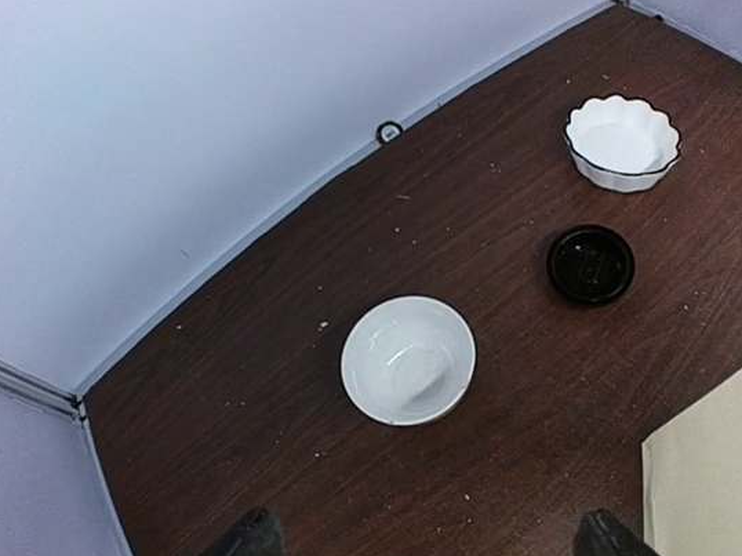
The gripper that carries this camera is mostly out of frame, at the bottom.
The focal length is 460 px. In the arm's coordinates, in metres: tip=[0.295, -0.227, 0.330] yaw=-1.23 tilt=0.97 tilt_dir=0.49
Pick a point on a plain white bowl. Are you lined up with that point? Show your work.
Plain white bowl: at (410, 351)
Spot straight below the gripper: (506, 540)
Gap right in the image ≈ -0.081 m
Gap up in the image ≈ 0.175 m
Image right, in the arm's axes = (cos(yaw), sin(yaw)) = (cos(-1.23), sin(-1.23)) = (0.334, -0.942)
Image up, in the arm's axes = (-sin(yaw), cos(yaw)) = (0.942, 0.334)
Move = gap right × image right + gap up × image up = -0.081 × (0.334, -0.942) + 0.175 × (0.942, 0.334) = (0.138, 0.135) m
Target = tip + move = (0.295, -0.227) + (0.138, 0.135) = (0.433, -0.092) m
Distance to move = √(0.138² + 0.135²) = 0.193 m
Lined up (within 0.02 m)? 0.193 ≥ 0.02, so no
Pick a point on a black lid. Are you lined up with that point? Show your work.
Black lid: at (592, 268)
Spot straight below the gripper: (506, 540)
Gap right in the image ≈ 0.104 m
Gap up in the image ≈ 0.255 m
Image right, in the arm's axes = (cos(yaw), sin(yaw)) = (cos(-1.23), sin(-1.23)) = (0.334, -0.942)
Image up, in the arm's axes = (-sin(yaw), cos(yaw)) = (0.942, 0.334)
Move = gap right × image right + gap up × image up = 0.104 × (0.334, -0.942) + 0.255 × (0.942, 0.334) = (0.275, -0.013) m
Target = tip + move = (0.295, -0.227) + (0.275, -0.013) = (0.570, -0.240) m
Distance to move = √(0.275² + (-0.013)²) = 0.275 m
Lined up (within 0.02 m)? 0.275 ≥ 0.02, so no
